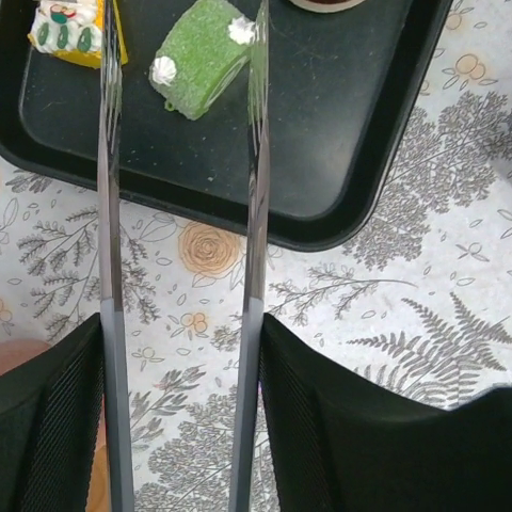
Right or left: which way to slide the gripper toward the black tray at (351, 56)? Answer: Pretty sure it's right.
How big is the gap between the gripper tips and the green cake (mm)? Answer: The gap is 145mm.
Along the line the hand is pointing, how far ahead of the fingertips does the black tray lie (mm)? Answer: Roughly 175mm ahead of the tips.
